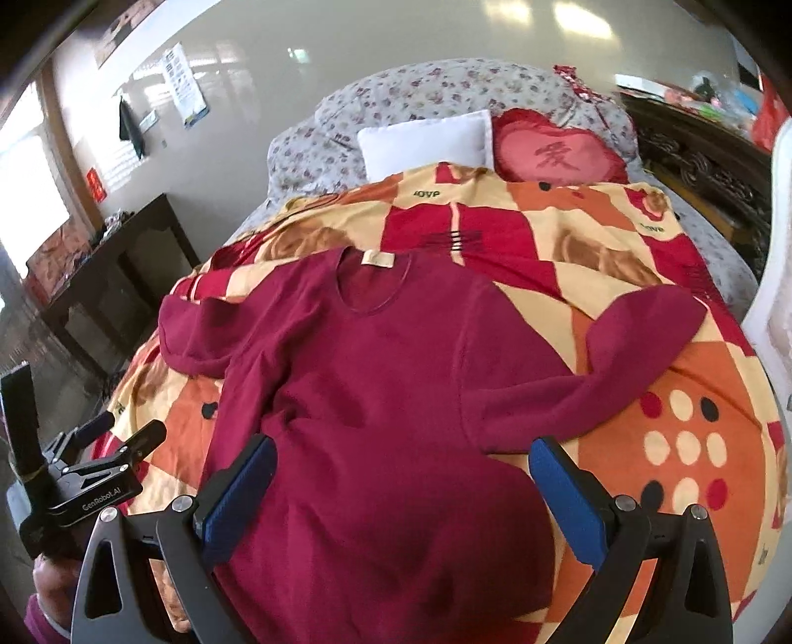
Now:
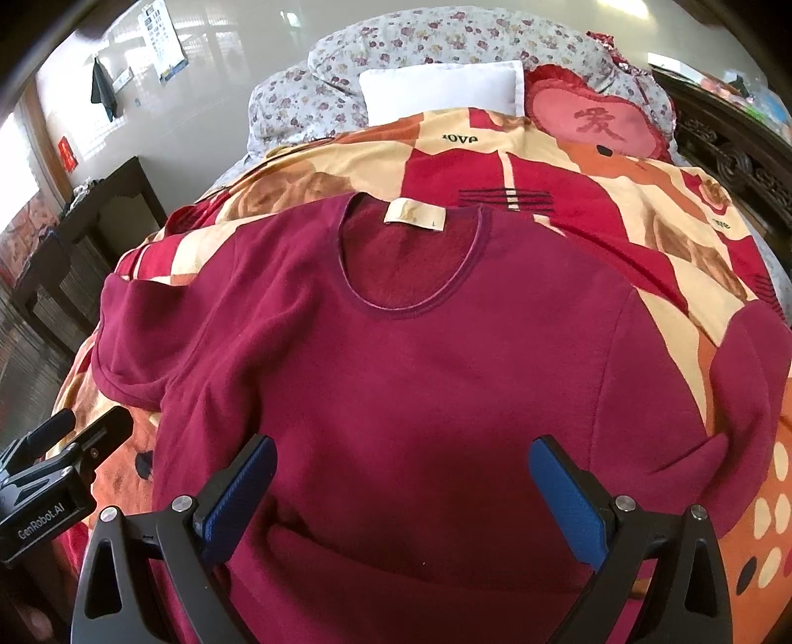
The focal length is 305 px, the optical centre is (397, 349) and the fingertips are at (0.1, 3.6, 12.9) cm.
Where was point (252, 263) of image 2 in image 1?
[285, 289]
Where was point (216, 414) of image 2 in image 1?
[266, 368]
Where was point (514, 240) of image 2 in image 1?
[428, 269]
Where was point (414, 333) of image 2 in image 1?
[374, 322]
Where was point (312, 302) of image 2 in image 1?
[321, 309]
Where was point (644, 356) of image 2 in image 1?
[502, 325]
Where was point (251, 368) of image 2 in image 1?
[286, 345]
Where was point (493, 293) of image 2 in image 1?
[414, 299]
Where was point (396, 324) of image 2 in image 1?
[367, 319]
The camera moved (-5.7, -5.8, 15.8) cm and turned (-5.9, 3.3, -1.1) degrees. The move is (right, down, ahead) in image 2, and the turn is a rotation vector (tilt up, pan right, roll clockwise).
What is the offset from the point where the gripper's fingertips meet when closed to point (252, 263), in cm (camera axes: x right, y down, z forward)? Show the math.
Match in image 1: (285, 289)
Lens distortion: too large to triangulate
Depth by eye ≈ 22.9 cm
Right of the camera ≈ -12.3 cm
Down from the camera ≈ -7.2 cm
Offset = (right, down, depth) - fingertips = (-12.3, -7.2, 22.9) - (0.1, 3.6, 12.9) = (-12.4, -10.8, 10.0) cm
Between the fingers? no
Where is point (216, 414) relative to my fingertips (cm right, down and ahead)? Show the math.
Match in image 1: (266, 368)
Lens distortion: too large to triangulate
Depth by eye ≈ 16.1 cm
Right of the camera ≈ -11.2 cm
Down from the camera ≈ 4.0 cm
Offset = (right, down, depth) - fingertips = (-11.2, 4.0, 16.1) - (0.1, 3.6, 12.9) = (-11.3, 0.4, 3.2) cm
Between the fingers? no
